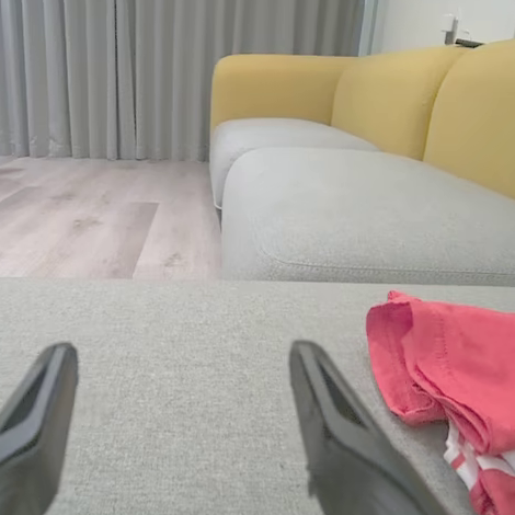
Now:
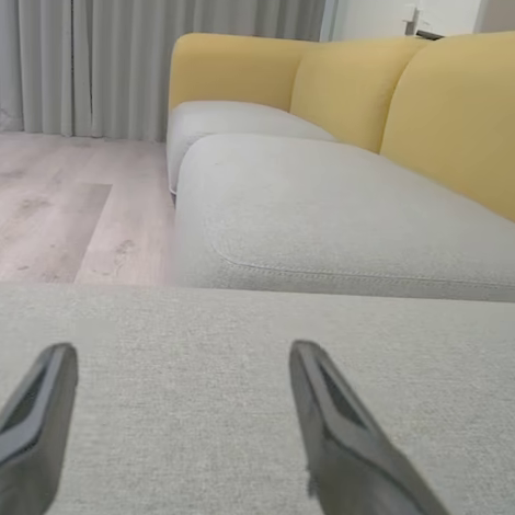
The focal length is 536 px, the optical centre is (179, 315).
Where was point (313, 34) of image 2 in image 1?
[352, 49]
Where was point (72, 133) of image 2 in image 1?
[118, 156]
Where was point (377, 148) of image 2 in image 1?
[420, 155]
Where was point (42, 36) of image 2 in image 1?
[87, 66]
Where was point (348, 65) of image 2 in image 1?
[388, 76]
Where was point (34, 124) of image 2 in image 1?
[81, 149]
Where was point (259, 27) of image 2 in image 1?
[297, 46]
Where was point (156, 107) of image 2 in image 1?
[198, 128]
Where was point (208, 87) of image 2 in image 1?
[250, 105]
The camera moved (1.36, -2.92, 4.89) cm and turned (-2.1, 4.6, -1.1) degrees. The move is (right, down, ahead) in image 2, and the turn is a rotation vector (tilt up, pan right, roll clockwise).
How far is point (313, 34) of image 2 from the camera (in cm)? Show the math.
Match in image 1: (352, 49)
Lens distortion: small
Without the rotation = (352, 49) rotated by (2.1, -4.6, 1.1) degrees = (314, 33)
Shift in x = 314 - 313 = 1 px, too small to triangulate
Estimated depth ~ 335.4 cm
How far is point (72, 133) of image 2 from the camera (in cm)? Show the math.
Match in image 1: (118, 156)
Lens distortion: small
Without the rotation = (118, 156) rotated by (2.1, -4.6, 1.1) degrees = (76, 131)
Shift in x = 76 - 72 = 4 px, too small to triangulate
Estimated depth ~ 356.0 cm
